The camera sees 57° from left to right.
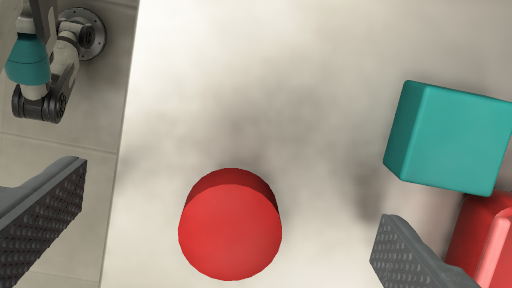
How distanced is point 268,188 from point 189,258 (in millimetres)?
46

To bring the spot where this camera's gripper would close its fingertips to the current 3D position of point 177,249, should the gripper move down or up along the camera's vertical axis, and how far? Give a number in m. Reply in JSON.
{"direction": "down", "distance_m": 0.021}

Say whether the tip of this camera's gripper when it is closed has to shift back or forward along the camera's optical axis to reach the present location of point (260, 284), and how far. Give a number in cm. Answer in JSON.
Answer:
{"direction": "forward", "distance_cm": 2.4}

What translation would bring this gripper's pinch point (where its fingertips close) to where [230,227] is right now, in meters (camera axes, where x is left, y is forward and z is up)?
(0.000, -0.015, -0.004)

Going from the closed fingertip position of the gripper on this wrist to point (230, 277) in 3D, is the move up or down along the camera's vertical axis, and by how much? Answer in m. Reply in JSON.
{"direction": "down", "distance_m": 0.027}

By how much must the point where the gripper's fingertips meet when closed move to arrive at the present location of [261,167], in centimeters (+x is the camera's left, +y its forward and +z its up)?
(-1.2, 1.0, 1.9)

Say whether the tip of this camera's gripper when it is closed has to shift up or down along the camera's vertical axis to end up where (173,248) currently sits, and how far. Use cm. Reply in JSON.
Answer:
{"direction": "down", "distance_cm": 2.0}

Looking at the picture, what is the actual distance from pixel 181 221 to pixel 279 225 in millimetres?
41

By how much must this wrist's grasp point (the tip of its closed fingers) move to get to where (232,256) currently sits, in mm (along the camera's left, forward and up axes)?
(0, -12, -17)

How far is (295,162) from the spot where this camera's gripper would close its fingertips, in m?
0.037

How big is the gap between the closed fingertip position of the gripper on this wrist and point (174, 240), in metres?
0.037

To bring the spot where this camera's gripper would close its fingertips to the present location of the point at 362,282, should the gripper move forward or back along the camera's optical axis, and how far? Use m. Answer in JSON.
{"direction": "forward", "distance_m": 0.026}

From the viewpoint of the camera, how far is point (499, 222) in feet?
0.615

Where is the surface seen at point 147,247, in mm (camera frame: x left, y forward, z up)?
(52, 224, -49)

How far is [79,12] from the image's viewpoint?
893mm

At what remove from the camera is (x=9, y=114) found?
0.956 metres

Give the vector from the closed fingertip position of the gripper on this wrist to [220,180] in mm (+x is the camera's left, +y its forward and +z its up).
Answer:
(5, -7, 14)

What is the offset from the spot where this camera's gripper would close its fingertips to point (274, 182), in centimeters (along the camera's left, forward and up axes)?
(-1.9, 1.2, 1.2)

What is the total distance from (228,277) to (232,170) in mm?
46

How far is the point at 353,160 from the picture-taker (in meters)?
0.217
